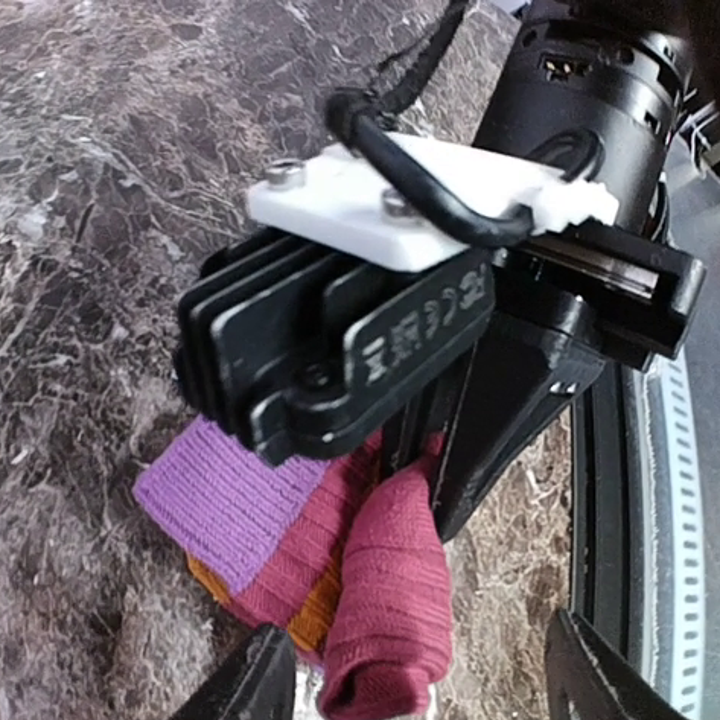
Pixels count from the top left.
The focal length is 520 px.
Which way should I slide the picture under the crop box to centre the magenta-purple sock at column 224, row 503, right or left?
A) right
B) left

A) right

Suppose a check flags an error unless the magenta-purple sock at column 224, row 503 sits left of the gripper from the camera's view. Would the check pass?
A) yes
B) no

A) yes

